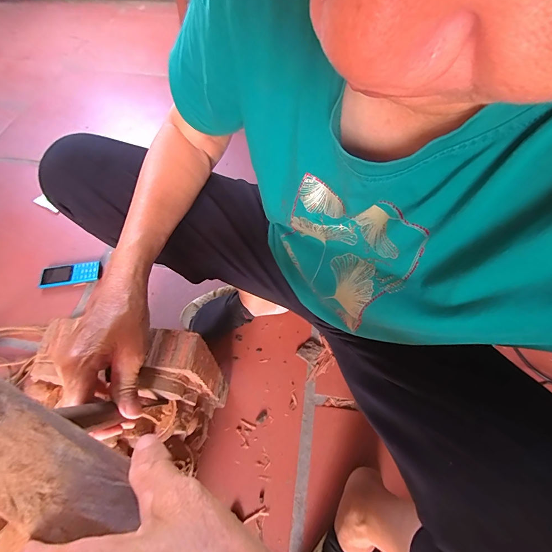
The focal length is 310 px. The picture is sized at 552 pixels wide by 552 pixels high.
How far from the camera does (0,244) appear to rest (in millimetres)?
775

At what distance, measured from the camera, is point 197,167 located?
14.78 inches

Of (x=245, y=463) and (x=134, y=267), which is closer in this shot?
(x=134, y=267)

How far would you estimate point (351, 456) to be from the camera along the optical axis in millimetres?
533

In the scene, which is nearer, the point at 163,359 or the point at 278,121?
the point at 278,121

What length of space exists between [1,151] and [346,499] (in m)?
1.299

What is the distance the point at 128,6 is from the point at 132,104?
807 mm

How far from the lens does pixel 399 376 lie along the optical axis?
0.321 meters

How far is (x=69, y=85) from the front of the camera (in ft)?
3.754

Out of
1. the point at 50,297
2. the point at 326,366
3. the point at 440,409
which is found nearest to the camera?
the point at 440,409

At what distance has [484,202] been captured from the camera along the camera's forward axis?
0.163 m

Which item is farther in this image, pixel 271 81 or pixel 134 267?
pixel 134 267

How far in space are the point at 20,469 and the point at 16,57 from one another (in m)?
1.709

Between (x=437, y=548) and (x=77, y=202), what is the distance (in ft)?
1.566

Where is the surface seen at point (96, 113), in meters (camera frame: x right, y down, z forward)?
(-0.622, -0.562, 1.091)

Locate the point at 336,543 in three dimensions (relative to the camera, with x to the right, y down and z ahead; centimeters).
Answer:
(8.5, 37.7, 42.8)

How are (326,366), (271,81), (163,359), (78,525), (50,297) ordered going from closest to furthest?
1. (78,525)
2. (271,81)
3. (163,359)
4. (326,366)
5. (50,297)

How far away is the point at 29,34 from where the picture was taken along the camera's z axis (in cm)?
135.5

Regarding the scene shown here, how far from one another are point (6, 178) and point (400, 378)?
3.743 feet

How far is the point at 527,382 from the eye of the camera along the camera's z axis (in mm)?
252

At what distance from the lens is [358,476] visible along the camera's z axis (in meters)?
0.477

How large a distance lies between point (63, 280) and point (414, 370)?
74.1 centimetres

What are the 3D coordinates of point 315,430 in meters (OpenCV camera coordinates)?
(0.072, 0.280, 0.556)
